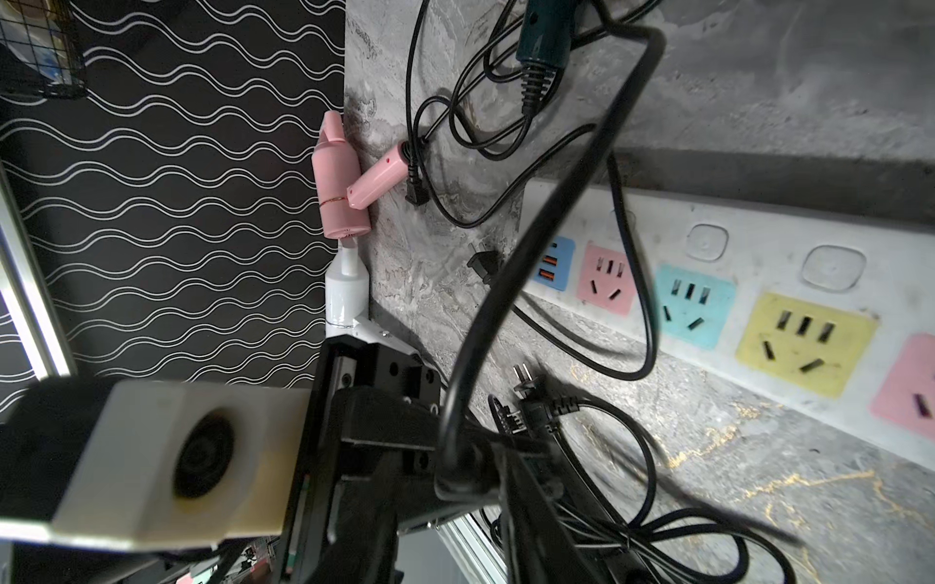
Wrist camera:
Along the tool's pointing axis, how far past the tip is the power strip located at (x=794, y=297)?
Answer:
Roughly 6.1cm
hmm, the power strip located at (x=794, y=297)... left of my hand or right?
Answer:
Right
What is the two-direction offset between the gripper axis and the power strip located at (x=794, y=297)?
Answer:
Right 13.9cm / up 2.2cm
